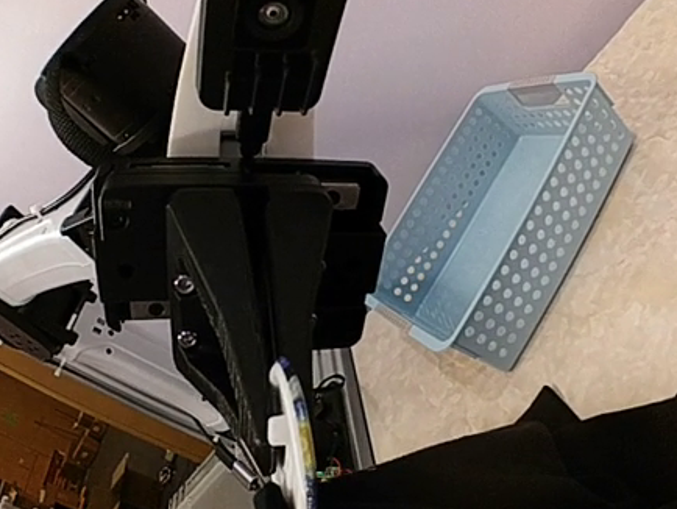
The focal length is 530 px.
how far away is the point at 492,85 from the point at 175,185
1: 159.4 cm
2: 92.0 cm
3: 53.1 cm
3
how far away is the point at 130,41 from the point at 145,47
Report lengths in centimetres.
0.7 cm
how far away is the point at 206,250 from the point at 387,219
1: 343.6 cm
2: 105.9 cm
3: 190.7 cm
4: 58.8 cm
4
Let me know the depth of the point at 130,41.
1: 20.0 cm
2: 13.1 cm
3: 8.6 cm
1
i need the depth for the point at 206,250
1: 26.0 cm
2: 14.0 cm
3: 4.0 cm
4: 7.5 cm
2
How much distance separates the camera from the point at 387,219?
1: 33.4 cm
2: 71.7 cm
2
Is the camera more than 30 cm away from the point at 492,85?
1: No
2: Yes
2
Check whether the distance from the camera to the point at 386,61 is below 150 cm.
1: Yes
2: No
1
